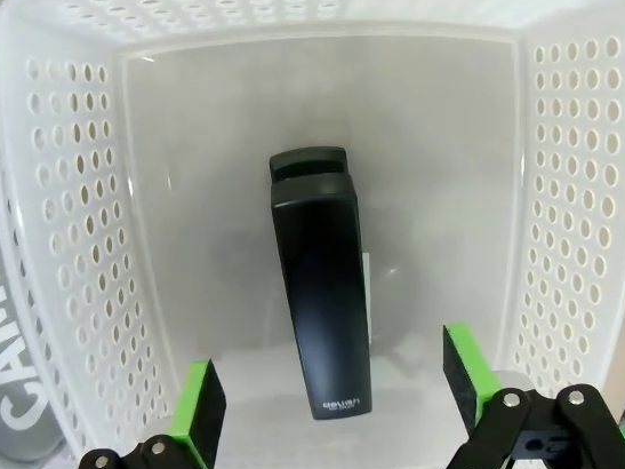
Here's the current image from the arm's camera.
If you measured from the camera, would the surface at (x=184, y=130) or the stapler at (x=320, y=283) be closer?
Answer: The stapler at (x=320, y=283)
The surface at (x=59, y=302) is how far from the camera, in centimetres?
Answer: 12.7 centimetres
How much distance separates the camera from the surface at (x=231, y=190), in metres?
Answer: 0.181 metres
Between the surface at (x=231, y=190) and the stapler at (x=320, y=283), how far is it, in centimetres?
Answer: 6.5 centimetres
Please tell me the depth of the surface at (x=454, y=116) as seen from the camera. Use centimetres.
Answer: 17.5 centimetres
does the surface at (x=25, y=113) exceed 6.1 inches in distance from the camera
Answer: No
